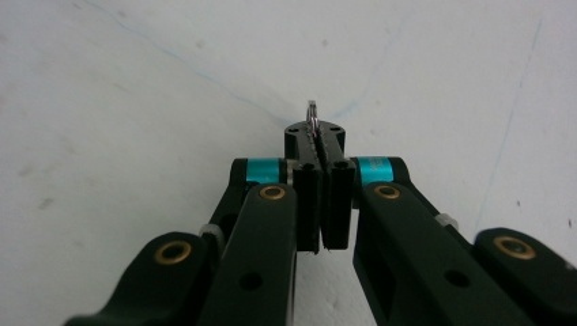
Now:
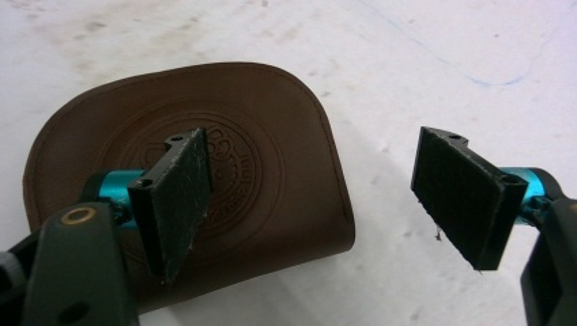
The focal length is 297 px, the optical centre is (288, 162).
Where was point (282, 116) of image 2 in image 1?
out of view
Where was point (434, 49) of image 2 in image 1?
[232, 83]
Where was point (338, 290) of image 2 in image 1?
out of view
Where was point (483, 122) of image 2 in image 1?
hidden
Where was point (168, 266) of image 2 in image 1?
on the gripper
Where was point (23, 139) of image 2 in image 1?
out of view
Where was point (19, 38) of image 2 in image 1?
out of view
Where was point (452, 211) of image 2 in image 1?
on the gripper
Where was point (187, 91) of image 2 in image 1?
out of view
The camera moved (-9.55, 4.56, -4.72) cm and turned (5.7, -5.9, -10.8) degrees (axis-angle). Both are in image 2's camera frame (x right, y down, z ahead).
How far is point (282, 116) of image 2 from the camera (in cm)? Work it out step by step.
In image 1: out of view, so can't triangulate
Estimated depth ≈ 12.4 cm
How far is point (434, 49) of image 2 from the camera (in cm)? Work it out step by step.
In image 1: (232, 83)
Lens distortion: small
Without the rotation = (232, 83) rotated by (-5.7, 5.9, 10.8) degrees = (276, 109)
Disparity in x = 276 − 434 = -158 px
Pixels from centre = 276 − 288 = -12 px
Depth = (focal length × move right − pixels from centre × move ahead) ÷ disparity = (297 × (-9.55) − (-12) × (-4.72)) ÷ (-158) = (-2836.35 − 56.64) ÷ (-158) = -2892.99 ÷ (-158) = 18.3 cm
